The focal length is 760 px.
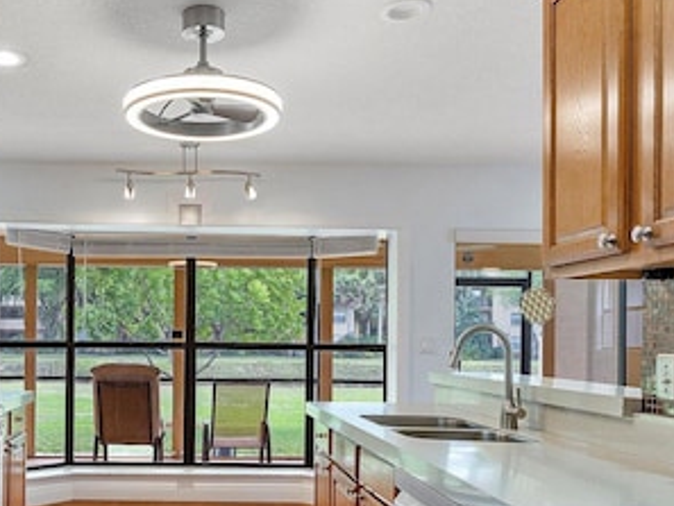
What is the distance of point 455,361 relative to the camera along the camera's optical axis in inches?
120

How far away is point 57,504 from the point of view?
498 cm

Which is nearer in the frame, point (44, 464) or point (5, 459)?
point (5, 459)

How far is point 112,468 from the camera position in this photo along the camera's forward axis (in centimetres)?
534

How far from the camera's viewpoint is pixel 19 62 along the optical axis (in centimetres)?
326

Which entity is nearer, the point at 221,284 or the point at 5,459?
the point at 5,459

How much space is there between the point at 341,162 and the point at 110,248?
1.80 m

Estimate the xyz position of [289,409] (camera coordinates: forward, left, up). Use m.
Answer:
(5.88, 0.38, -1.22)

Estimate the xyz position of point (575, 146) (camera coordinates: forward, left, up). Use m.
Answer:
(2.05, -0.56, 0.25)

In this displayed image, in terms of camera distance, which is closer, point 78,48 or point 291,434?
point 78,48

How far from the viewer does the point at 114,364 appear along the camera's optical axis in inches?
214

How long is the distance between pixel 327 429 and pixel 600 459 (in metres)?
1.38

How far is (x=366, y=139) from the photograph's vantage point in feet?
15.9

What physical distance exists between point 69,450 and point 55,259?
4.79 feet

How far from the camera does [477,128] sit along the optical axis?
470cm

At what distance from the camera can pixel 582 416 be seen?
93.8 inches

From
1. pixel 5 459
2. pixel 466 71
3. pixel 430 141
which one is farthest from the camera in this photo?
pixel 430 141

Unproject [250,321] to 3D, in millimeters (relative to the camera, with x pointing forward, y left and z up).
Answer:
(5836, 672, -526)

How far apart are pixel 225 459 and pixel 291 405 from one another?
66 cm

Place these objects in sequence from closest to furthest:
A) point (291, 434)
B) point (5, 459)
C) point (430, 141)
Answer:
1. point (5, 459)
2. point (430, 141)
3. point (291, 434)

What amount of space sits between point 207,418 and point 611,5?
178 inches

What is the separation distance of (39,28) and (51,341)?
122 inches

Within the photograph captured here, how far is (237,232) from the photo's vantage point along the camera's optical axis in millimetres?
5518
